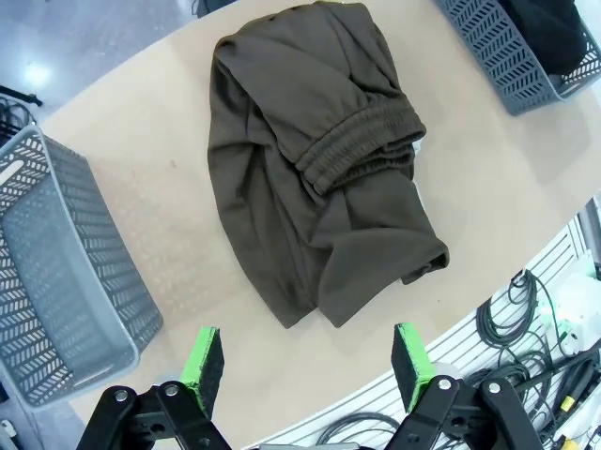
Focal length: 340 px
[request] Would the plain black garment at x=315, y=126 go between two walls 10 cm apart?
[reply] No
